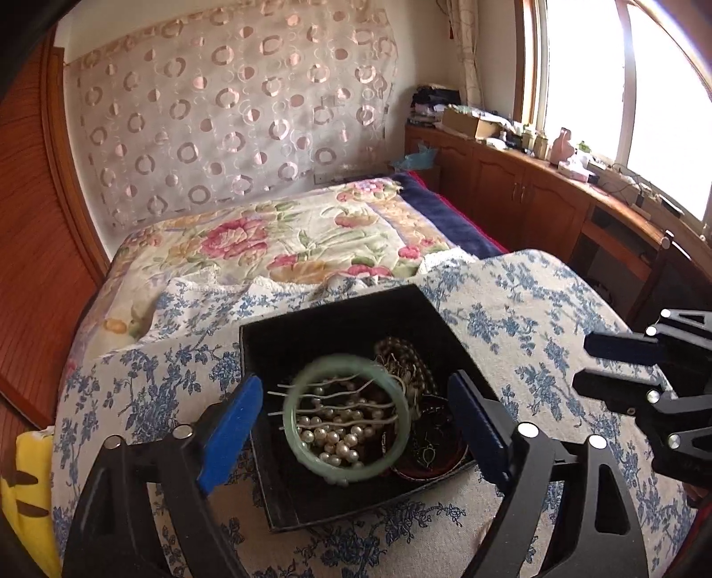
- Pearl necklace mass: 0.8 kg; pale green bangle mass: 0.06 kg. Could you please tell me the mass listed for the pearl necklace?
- The listed mass of the pearl necklace is 0.8 kg.
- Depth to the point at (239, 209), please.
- 1115mm.
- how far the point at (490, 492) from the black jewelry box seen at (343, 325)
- 159mm.
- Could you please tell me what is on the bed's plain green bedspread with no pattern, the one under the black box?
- The cloth under the black box is actually white with a blue floral pattern, and the box of jewelry rests on it.
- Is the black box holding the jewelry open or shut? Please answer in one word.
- Open
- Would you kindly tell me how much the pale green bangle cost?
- Sorry, I can't tell its price.
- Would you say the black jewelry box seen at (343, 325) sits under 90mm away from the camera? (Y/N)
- N.
